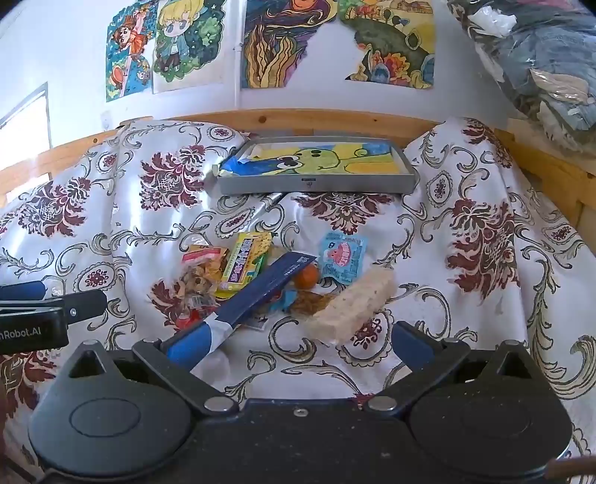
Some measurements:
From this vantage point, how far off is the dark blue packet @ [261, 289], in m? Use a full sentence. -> The dark blue packet @ [261, 289] sits 0.300 meters from the camera.
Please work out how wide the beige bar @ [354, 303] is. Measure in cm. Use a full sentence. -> The physical width of the beige bar @ [354, 303] comes out to 4.0 centimeters.
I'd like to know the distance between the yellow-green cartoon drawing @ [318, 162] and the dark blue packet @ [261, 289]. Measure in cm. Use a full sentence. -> The dark blue packet @ [261, 289] lies at a distance from the yellow-green cartoon drawing @ [318, 162] of about 38.1 centimeters.
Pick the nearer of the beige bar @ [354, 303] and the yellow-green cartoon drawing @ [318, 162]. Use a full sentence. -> Between the yellow-green cartoon drawing @ [318, 162] and the beige bar @ [354, 303], the nearer to the camera turns out to be the beige bar.
